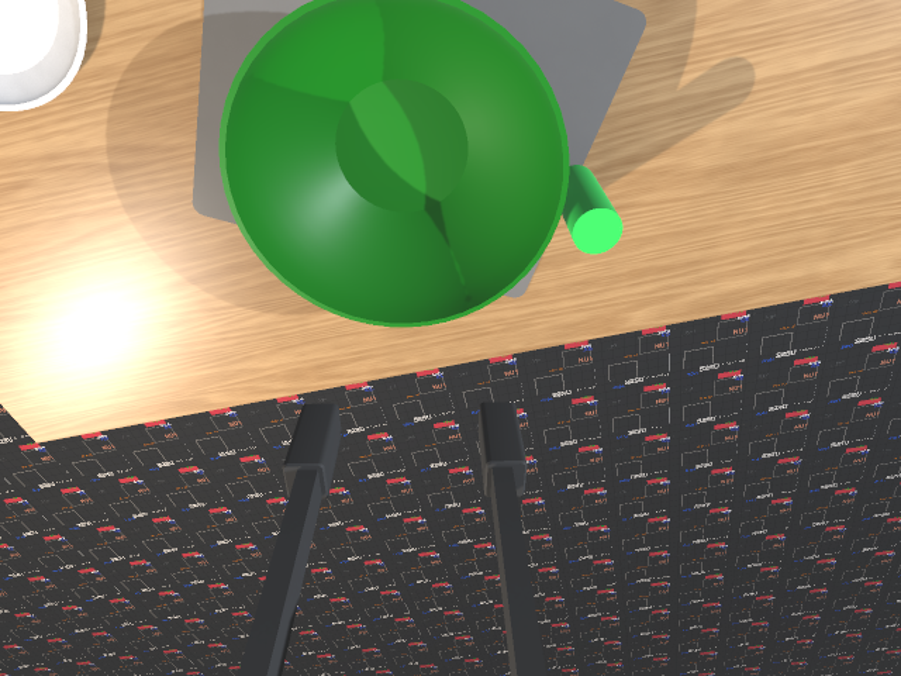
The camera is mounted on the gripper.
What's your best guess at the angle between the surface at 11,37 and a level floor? 0 deg
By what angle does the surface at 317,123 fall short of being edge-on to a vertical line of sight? 50 deg
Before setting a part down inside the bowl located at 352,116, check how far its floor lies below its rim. 3 in
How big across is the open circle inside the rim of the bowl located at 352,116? 9 in
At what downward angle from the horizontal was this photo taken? 54 deg
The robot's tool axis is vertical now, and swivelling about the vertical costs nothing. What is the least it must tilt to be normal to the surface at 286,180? 46 deg
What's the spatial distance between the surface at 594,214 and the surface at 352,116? 8 in
